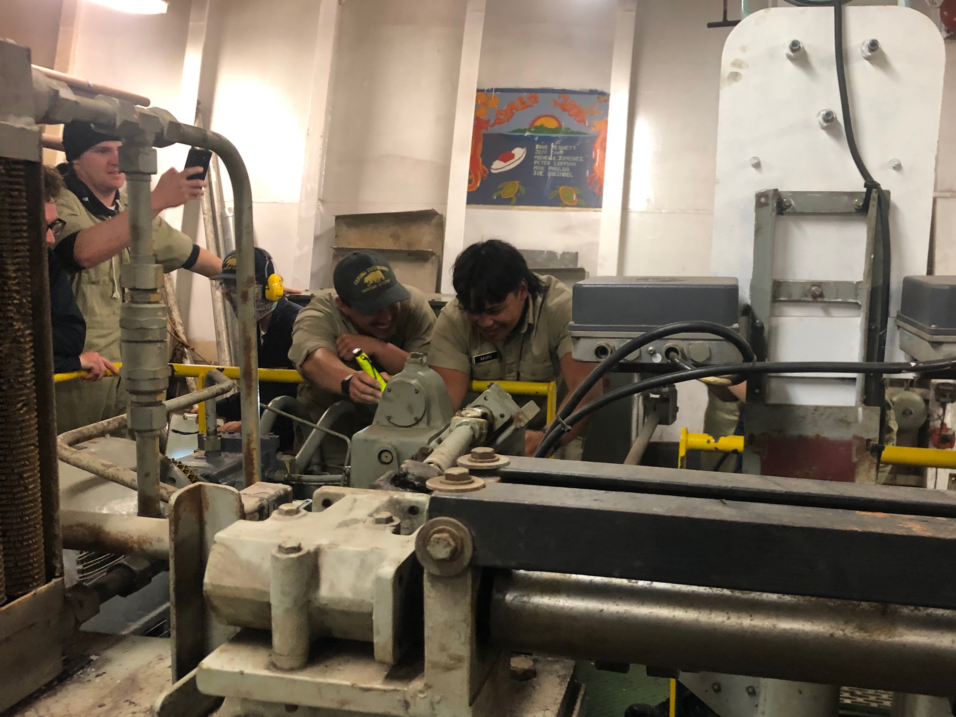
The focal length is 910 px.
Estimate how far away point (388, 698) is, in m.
1.00
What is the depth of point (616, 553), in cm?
96.6
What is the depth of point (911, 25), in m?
1.75
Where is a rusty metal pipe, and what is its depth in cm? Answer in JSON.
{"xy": [242, 285], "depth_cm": 182.3}
